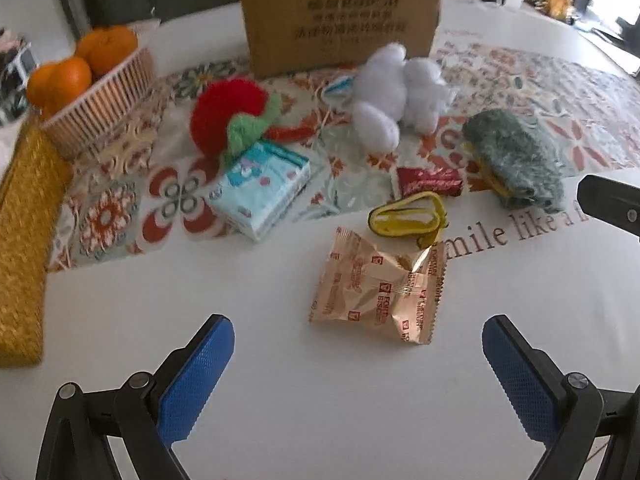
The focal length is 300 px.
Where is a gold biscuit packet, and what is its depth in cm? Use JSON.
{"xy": [381, 291], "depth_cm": 17.4}
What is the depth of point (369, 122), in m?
0.236
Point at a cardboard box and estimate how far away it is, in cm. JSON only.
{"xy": [316, 3], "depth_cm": 24.9}
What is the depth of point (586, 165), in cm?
28.9
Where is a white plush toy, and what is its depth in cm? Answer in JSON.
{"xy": [392, 89], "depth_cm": 24.7}
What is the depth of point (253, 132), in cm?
22.5
